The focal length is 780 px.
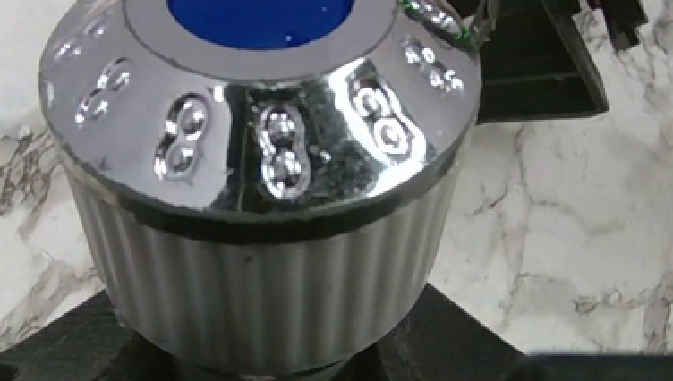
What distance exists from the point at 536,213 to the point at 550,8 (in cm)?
15.9

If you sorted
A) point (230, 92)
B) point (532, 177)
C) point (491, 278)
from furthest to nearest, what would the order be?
point (532, 177) → point (491, 278) → point (230, 92)

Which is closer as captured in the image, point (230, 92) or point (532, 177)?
point (230, 92)

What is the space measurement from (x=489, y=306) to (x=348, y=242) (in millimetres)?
335

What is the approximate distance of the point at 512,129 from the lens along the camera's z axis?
42.3 cm

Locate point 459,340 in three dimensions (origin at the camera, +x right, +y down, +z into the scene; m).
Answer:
(0.013, 0.016, 0.088)

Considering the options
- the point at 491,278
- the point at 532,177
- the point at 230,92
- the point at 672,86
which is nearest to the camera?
the point at 230,92

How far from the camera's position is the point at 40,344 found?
86mm

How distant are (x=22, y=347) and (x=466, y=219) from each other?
1.078ft

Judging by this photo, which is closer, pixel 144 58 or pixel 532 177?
pixel 144 58

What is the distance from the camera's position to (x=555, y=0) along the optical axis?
0.272 m

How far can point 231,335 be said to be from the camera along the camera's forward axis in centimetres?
7.3

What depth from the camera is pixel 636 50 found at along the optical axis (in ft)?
1.529

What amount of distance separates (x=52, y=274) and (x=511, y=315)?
0.710 ft

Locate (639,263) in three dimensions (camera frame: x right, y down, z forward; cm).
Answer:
(16.1, 3.8, 41.9)

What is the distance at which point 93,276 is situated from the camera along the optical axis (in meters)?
0.340

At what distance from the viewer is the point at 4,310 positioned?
12.82 inches

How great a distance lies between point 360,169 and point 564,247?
0.370 metres

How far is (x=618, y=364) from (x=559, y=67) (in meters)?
0.284

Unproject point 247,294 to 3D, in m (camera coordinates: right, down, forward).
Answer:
(-0.008, 0.009, 0.068)

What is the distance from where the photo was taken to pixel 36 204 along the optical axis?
342 millimetres

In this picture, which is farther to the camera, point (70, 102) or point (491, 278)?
point (491, 278)

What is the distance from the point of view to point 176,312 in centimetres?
7.3
